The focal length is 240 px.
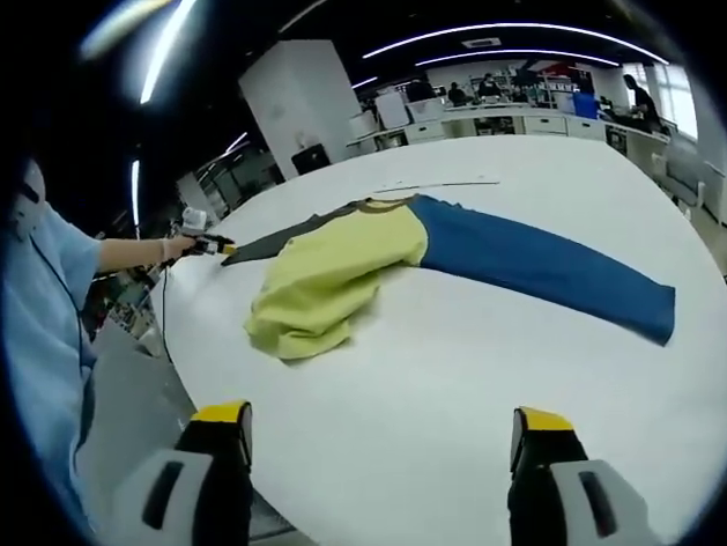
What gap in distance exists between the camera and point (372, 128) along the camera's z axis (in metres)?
2.32

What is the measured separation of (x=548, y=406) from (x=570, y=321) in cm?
8.2

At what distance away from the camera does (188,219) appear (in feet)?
1.70

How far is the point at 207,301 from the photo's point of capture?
480mm

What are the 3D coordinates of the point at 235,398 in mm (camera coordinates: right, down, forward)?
(-149, 139, 224)

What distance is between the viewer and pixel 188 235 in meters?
0.54

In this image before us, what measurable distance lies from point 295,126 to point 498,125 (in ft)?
11.86

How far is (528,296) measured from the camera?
190mm

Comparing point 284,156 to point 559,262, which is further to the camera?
point 284,156

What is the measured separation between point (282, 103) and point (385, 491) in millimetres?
3286

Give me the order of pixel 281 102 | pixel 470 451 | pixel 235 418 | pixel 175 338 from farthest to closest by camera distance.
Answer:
pixel 281 102
pixel 175 338
pixel 470 451
pixel 235 418

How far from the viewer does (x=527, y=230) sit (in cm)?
25.8

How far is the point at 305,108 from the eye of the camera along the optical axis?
89.32 inches

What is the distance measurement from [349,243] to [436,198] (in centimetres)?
19.8

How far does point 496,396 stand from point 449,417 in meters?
0.04

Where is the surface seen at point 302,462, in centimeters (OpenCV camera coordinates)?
(-5.1, 14.7, 14.6)

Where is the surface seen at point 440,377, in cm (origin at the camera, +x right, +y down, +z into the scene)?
(5.9, 8.0, 16.8)

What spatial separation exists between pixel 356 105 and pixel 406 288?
3453 millimetres

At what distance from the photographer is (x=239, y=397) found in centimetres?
22.4

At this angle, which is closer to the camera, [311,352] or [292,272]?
[311,352]

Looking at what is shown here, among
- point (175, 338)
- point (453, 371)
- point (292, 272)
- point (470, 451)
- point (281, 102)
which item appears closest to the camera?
point (470, 451)

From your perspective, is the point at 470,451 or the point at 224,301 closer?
the point at 470,451

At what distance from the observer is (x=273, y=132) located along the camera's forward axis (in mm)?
2645
